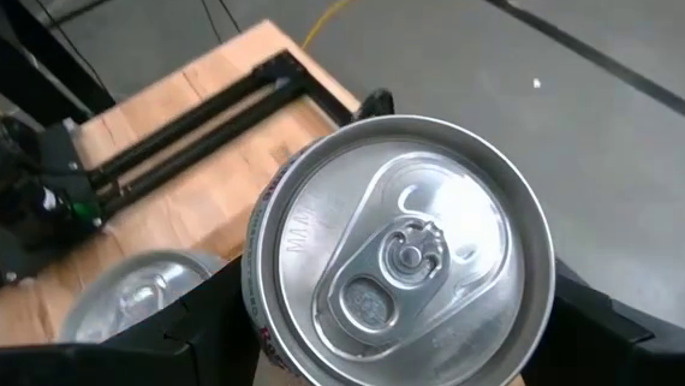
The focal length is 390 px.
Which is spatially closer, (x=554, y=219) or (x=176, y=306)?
(x=176, y=306)

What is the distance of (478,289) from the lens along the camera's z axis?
0.079 meters

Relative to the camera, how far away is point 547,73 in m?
1.573

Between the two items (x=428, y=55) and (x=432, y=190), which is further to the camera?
(x=428, y=55)

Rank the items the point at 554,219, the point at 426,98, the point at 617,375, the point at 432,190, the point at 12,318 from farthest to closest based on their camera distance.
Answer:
the point at 426,98 → the point at 554,219 → the point at 12,318 → the point at 432,190 → the point at 617,375

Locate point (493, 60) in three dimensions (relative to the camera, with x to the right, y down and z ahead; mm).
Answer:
(649, -568, 1655)

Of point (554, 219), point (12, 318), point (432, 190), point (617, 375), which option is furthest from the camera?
point (554, 219)

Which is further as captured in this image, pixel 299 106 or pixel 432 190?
pixel 299 106

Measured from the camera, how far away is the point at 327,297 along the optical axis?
77 mm

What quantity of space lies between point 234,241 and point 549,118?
1.406m

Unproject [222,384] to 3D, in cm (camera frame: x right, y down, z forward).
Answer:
(-2.1, 3.4, 7.0)

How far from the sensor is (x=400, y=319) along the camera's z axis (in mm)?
76

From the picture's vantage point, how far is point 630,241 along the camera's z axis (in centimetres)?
118.9

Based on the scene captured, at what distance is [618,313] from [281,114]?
20.13 inches

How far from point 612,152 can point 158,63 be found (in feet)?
6.783

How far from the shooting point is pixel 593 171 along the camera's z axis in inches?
52.22

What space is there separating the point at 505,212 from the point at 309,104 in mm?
487

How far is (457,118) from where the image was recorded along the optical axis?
5.027 ft

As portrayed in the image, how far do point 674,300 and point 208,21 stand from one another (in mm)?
2323

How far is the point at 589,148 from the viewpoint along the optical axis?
137.4cm

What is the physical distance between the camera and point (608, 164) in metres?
1.332

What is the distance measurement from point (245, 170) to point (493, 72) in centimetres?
143.4

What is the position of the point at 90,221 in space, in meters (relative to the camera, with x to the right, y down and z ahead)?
(-0.303, 0.035, 0.475)
